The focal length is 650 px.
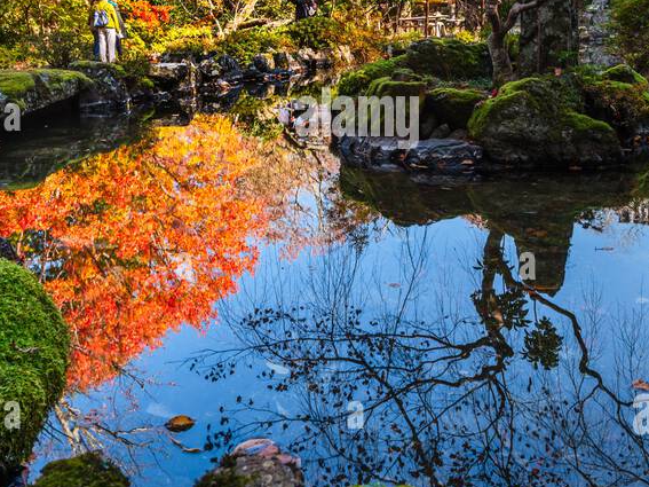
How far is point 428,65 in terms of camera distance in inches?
525

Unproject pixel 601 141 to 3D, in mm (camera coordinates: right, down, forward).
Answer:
(3822, -1423, 8686)

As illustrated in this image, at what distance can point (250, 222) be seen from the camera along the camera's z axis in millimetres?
6771

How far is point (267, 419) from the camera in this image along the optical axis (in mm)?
3436

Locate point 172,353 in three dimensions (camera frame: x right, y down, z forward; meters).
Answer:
(-0.93, 0.65, 4.18)

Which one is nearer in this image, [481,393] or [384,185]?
[481,393]

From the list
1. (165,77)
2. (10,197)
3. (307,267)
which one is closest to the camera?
(307,267)

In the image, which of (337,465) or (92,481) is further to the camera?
(337,465)

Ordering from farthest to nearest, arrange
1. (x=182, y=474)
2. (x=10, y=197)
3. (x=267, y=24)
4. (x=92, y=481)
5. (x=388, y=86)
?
(x=267, y=24) → (x=388, y=86) → (x=10, y=197) → (x=182, y=474) → (x=92, y=481)

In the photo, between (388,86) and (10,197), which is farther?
(388,86)

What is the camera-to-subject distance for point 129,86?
1616 centimetres

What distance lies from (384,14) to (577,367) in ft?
70.8

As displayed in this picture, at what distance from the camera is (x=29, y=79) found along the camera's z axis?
12.1m

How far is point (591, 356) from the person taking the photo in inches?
152

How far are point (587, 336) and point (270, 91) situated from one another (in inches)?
603

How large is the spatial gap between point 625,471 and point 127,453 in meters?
2.21

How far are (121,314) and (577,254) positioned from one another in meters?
3.66

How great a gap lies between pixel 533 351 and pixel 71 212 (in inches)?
204

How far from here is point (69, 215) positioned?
23.0 ft

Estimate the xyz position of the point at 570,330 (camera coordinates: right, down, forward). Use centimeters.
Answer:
(159, 54, 420)

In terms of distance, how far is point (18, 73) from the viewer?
1215 centimetres

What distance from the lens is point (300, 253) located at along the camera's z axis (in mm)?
5889

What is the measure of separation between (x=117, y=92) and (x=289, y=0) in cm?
983
